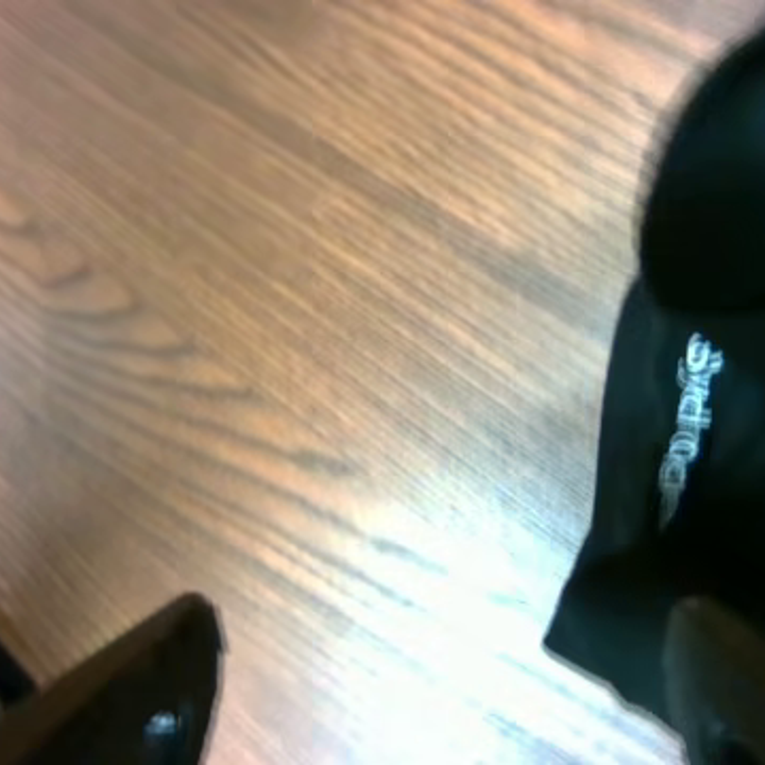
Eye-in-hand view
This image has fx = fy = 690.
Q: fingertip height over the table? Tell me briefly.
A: The tool tip's height over the table is 11.9cm.
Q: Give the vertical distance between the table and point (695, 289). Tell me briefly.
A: Point (695, 289) is 1.6cm above the table.
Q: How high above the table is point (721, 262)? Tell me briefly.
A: Relative to the table, the height of point (721, 262) is 1.6cm.
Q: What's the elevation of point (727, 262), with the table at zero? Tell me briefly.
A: Measured up from the table, point (727, 262) is at 1.6cm.
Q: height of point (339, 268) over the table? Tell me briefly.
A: Measured up from the table, point (339, 268) is at 0.0cm.
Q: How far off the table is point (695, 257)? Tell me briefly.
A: Relative to the table, the height of point (695, 257) is 1.7cm.
